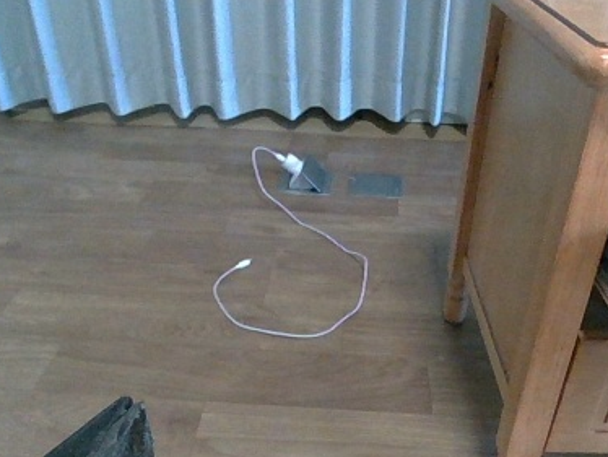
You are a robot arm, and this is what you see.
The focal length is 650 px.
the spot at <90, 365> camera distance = 3 ft
